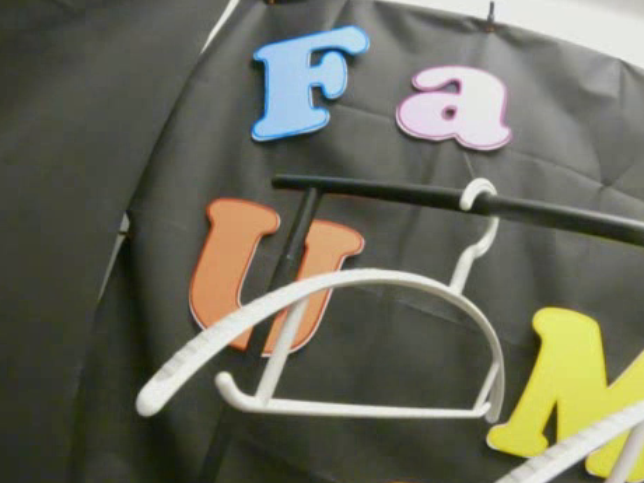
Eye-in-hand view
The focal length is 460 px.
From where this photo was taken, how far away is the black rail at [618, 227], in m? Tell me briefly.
The range from the camera to the black rail at [618, 227] is 0.211m.
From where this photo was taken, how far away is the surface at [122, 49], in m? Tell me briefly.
The range from the camera to the surface at [122, 49] is 0.732m.
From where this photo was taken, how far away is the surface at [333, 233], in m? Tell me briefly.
The range from the camera to the surface at [333, 233] is 0.743m.
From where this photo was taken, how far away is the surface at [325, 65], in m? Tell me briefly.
The range from the camera to the surface at [325, 65] is 0.844m.
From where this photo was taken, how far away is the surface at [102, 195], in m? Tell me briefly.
The range from the camera to the surface at [102, 195] is 0.757m.
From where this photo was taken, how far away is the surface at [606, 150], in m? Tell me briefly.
The range from the camera to the surface at [606, 150] is 0.698m.
